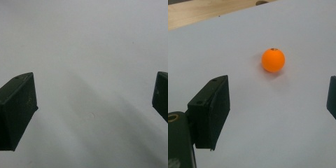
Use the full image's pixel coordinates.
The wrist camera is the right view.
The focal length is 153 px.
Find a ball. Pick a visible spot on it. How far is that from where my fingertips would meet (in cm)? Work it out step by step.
Where the fingertips would meet: pixel (276, 86), depth ≈ 11.2 cm
Ball: pixel (274, 61), depth ≈ 24.7 cm
Forward = object depth − fingertip depth = 24.7 − 11.2 = 13.5 cm
Right of the fingertips ≈ 0.8 cm
Down from the fingertips ≈ -3.9 cm
Straight-line distance = √(forward² + right² + down²) = √(13.5² + 0.8² + (-3.9)²) = 14.1 cm
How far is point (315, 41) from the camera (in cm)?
34.5
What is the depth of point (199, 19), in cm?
33.7
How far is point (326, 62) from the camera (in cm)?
31.6
